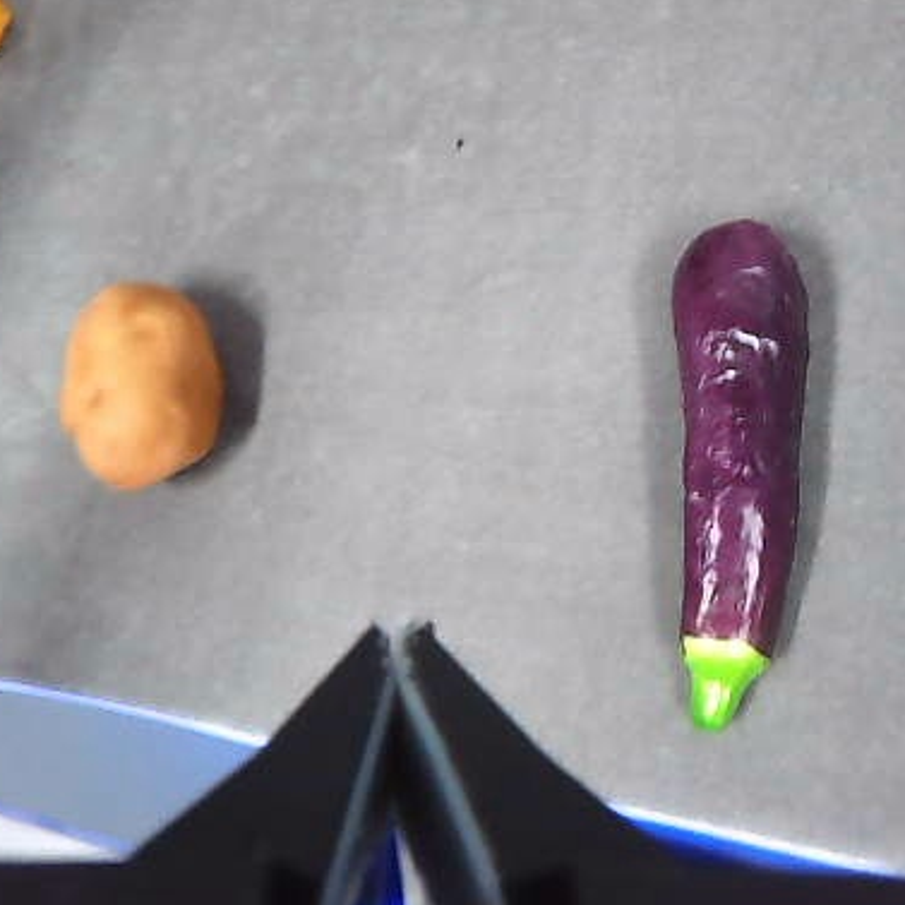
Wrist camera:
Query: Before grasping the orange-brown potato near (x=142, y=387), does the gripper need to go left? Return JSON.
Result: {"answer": true}
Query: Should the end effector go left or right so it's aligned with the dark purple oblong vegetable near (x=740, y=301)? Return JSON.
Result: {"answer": "right"}
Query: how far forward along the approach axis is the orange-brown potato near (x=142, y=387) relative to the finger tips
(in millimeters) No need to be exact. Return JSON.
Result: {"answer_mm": 289}
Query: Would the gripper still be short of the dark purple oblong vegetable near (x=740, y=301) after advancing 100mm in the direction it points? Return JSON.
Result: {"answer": true}
